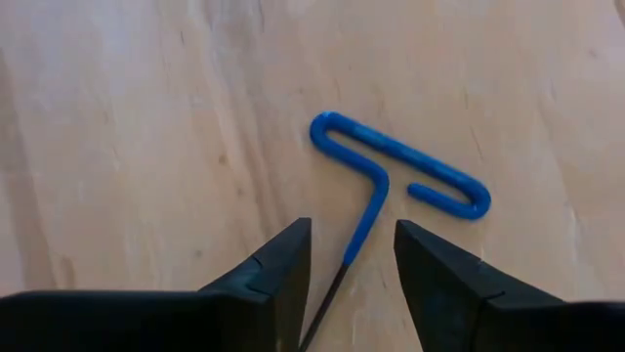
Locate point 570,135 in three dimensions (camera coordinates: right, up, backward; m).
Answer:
(0.108, 0.018, -0.133)

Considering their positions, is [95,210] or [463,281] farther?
[95,210]

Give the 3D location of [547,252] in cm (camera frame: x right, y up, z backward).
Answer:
(9.7, -3.1, -13.0)

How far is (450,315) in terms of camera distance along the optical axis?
6.6cm

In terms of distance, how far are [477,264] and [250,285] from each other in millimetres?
50

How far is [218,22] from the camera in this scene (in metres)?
0.142

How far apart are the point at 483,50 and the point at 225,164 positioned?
123 millimetres

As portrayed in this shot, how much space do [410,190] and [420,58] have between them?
58 millimetres

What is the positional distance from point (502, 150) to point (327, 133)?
75mm

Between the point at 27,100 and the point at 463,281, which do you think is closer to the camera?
the point at 463,281

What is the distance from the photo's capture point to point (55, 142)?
14.1 centimetres

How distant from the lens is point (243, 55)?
0.140 metres

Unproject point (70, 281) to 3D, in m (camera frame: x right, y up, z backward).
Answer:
(-0.107, -0.045, -0.137)

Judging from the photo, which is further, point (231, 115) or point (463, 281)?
point (231, 115)

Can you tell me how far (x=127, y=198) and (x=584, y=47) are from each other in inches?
8.23

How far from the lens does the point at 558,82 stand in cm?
13.4

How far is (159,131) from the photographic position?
0.458 feet

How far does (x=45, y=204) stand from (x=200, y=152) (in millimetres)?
74

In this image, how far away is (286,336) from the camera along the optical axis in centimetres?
7.2

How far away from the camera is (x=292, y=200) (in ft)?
0.445

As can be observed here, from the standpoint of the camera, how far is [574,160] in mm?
132
